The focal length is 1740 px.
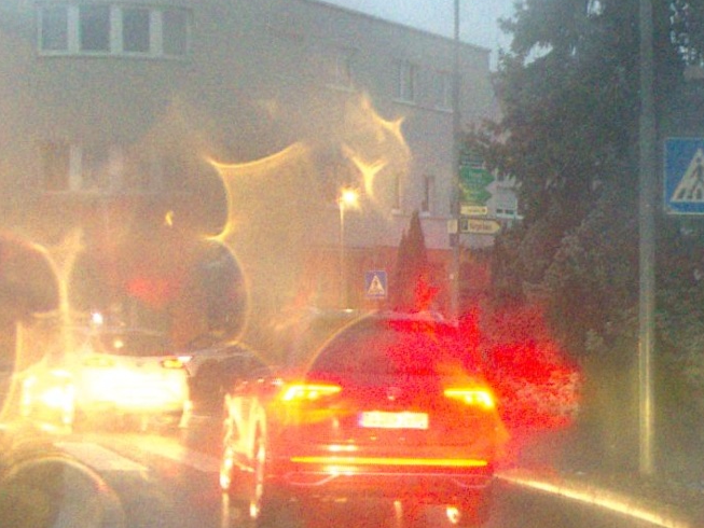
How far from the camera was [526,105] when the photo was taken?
28237mm

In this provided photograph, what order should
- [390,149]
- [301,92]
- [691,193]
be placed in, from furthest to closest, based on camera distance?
1. [390,149]
2. [301,92]
3. [691,193]

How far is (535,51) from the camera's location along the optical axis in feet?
104

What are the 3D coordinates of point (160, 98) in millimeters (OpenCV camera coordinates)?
(-5087, -4229, 48136)

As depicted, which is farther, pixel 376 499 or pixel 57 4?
pixel 57 4

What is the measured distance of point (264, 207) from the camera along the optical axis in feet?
167

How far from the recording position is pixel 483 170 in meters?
28.1

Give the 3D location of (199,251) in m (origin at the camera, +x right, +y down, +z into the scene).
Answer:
(-3.86, -0.29, 45.85)

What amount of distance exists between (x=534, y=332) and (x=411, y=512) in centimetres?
1592

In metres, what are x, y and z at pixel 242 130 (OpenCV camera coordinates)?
(-3.05, -3.56, 50.05)

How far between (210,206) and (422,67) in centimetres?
1260

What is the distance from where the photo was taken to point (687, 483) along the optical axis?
1704cm

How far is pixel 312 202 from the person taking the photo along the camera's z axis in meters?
53.1

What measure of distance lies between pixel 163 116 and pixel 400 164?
37.8 feet

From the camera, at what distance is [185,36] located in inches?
1919

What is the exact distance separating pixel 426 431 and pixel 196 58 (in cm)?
3711

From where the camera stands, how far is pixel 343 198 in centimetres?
5492

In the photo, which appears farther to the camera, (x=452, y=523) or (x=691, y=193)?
(x=691, y=193)

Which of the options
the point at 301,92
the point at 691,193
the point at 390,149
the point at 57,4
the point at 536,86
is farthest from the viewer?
the point at 390,149

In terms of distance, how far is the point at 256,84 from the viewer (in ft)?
167

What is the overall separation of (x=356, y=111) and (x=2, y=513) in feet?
146

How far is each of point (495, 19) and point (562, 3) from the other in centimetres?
180
